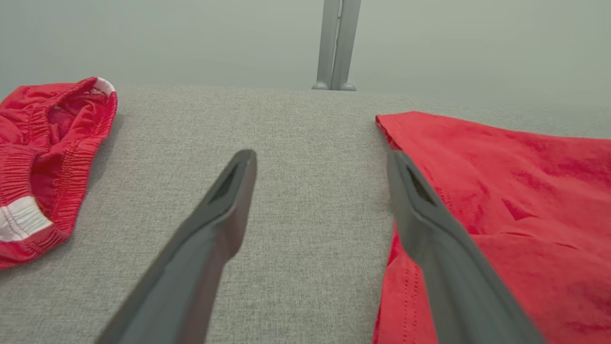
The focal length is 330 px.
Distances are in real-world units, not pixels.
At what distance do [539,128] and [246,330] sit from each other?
0.39 m

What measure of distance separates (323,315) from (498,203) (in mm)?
136

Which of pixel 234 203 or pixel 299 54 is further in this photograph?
pixel 299 54

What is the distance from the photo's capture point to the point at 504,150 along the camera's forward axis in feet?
0.96

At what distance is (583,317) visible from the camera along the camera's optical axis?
0.17 meters

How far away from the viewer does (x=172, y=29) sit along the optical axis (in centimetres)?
64.0

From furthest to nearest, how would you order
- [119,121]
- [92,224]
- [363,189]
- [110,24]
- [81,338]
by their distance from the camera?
[110,24] > [119,121] > [363,189] > [92,224] > [81,338]

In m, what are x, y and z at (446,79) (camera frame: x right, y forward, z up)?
(0.340, 0.768, 0.222)

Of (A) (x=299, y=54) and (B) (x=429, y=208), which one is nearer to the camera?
(B) (x=429, y=208)

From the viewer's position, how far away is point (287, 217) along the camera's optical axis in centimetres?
23.4

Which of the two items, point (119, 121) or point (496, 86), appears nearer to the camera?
point (119, 121)

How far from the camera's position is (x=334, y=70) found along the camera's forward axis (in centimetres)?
73.0

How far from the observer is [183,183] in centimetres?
25.3

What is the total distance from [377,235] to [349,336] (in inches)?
2.75

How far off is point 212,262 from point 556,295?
7.06 inches

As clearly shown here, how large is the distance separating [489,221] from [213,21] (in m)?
0.62

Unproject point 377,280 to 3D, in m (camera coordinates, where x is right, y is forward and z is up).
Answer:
(0.044, 0.202, -0.065)

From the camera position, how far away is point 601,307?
0.555 ft

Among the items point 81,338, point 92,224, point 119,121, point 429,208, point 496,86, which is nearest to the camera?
point 429,208

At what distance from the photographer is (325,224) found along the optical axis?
23.1 cm

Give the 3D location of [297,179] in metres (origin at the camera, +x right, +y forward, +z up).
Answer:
(-0.006, 0.264, -0.005)

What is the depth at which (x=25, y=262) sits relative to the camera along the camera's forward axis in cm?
19.1

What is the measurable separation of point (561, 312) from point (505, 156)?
155 millimetres
